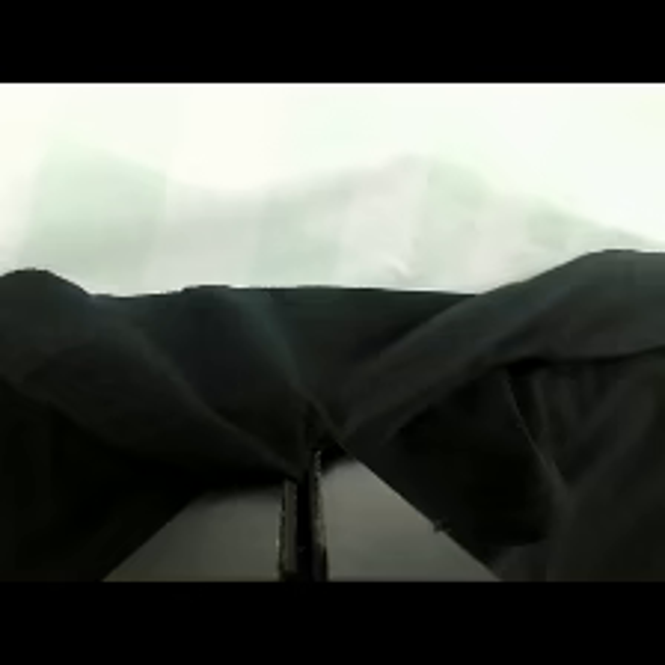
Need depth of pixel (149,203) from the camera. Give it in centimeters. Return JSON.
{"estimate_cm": 22.8}
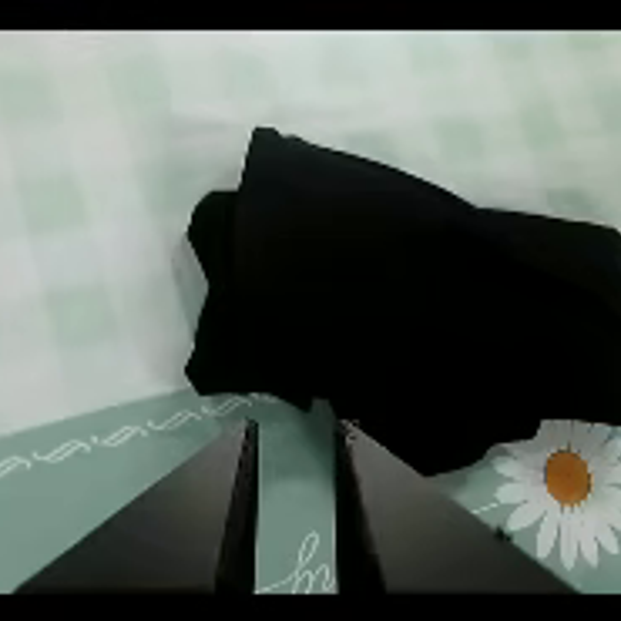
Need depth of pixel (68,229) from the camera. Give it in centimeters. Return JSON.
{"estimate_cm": 51.1}
